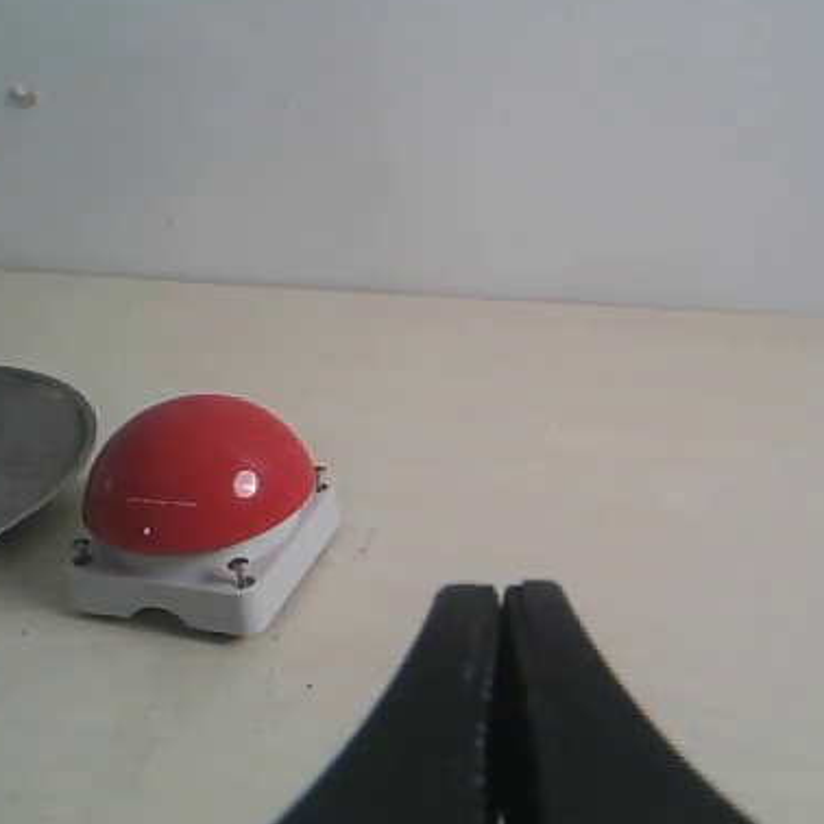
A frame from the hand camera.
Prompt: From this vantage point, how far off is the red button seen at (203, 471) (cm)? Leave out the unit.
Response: 40.8

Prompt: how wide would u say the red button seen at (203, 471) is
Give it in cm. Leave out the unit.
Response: 8.5

